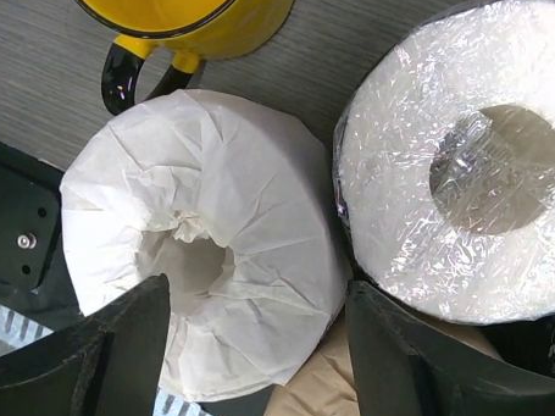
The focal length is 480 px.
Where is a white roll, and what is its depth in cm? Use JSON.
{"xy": [494, 170], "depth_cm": 14.6}
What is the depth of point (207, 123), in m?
0.15
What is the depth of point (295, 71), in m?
0.25
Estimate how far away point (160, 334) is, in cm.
13.8
